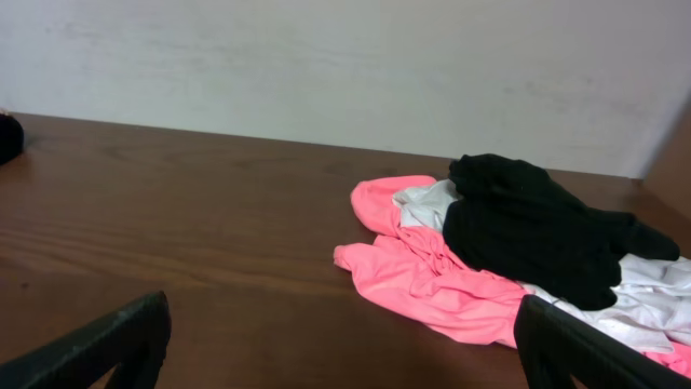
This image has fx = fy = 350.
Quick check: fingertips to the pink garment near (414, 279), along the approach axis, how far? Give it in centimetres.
19
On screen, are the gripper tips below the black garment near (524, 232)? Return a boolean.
True
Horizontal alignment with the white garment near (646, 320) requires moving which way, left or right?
right
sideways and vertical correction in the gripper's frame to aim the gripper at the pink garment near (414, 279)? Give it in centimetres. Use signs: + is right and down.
(7, 14)
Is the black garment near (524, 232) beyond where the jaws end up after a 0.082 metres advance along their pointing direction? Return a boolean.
True
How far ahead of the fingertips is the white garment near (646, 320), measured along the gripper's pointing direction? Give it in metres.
0.14
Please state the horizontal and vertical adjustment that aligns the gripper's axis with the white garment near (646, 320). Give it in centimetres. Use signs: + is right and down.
(24, 14)
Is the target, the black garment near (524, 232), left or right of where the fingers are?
right
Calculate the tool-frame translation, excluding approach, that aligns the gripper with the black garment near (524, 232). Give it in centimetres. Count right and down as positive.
(16, 9)
